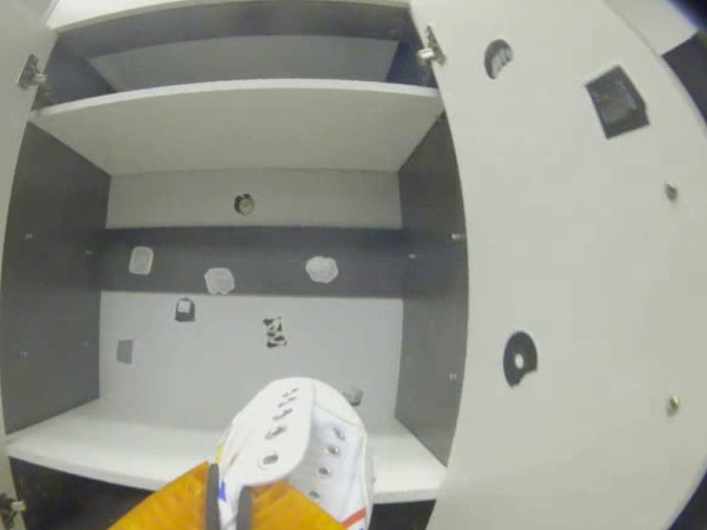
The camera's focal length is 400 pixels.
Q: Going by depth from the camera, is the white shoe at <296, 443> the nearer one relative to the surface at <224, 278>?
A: Yep
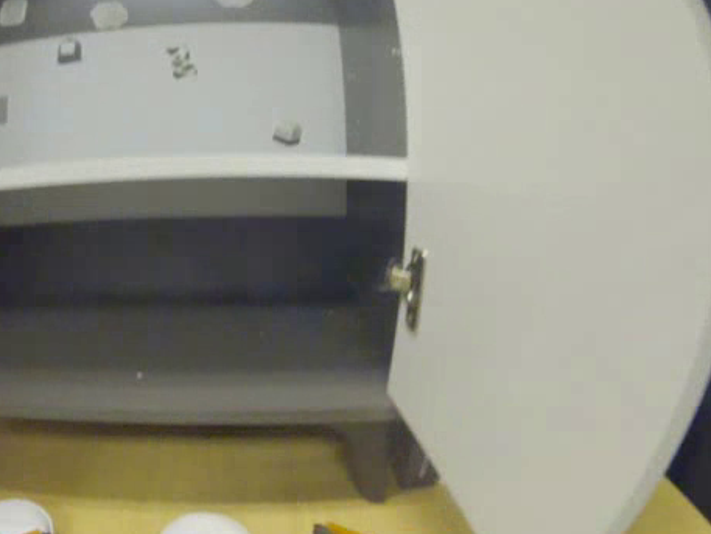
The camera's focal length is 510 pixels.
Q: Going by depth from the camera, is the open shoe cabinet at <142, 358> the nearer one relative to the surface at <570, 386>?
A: Nope
